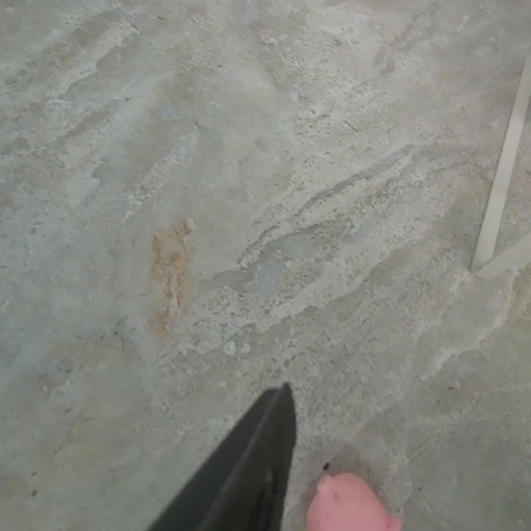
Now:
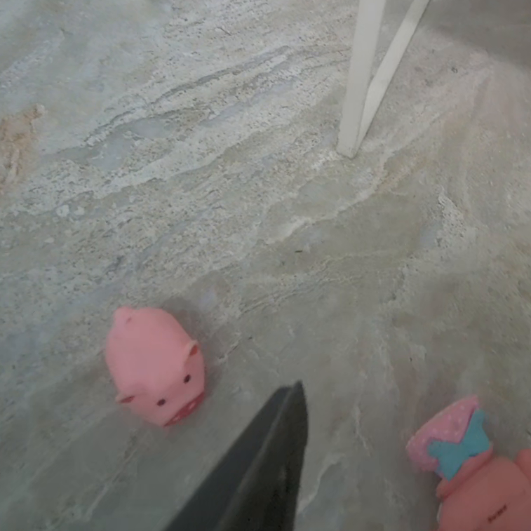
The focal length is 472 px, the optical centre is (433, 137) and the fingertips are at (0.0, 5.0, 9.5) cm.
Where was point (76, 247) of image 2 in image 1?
[249, 391]
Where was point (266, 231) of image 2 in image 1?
[419, 365]
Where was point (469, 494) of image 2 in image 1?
out of view
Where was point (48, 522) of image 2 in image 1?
out of view
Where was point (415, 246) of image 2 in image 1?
out of view
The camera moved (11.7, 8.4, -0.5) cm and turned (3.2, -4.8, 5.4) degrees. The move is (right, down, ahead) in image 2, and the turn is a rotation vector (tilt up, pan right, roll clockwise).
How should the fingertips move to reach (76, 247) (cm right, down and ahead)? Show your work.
Same point in image 1: (249, 391)
Lens distortion: small
Without the rotation = (249, 391) rotated by (-3.2, 4.8, -5.4) degrees = (314, 433)
Shift in x = 314 − 76 = 238 px
Pixels from centre = 314 − 433 = -119 px
Depth = (focal length × move right − pixels from centre × move ahead) / shift = (472 × 11.7 − (-119) × (-0.5)) / 238 = (5522.4 − 59.5) / 238 = 5462.9 / 238 = 23.0 cm
Right of the camera ≈ -17.4 cm
Down from the camera ≈ 5.0 cm
From the fingertips = (right, down, depth) − fingertips = (-17.4, 5.0, 23.0) − (0.0, 5.0, 9.5) = (-17.4, 0.0, 13.5) cm
Between the fingers? no
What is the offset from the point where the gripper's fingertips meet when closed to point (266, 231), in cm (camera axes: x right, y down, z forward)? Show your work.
Same point in image 1: (419, 365)
Lens distortion: small
Without the rotation = (419, 365) rotated by (-3.2, 4.8, -5.4) degrees = (482, 398)
Shift in x = 482 − 266 = 216 px
Pixels from centre = 482 − 433 = 49 px
Depth = (focal length × move right − pixels from centre × move ahead) / shift = (472 × 11.7 − 49 × (-0.5)) / 216 = (5522.4 − (-24.5)) / 216 = 5546.9 / 216 = 25.7 cm
Right of the camera ≈ -9.0 cm
Down from the camera ≈ 4.8 cm
From the fingertips = (right, down, depth) − fingertips = (-9.0, 4.8, 25.7) − (0.0, 5.0, 9.5) = (-9.0, -0.2, 16.2) cm
Between the fingers? no
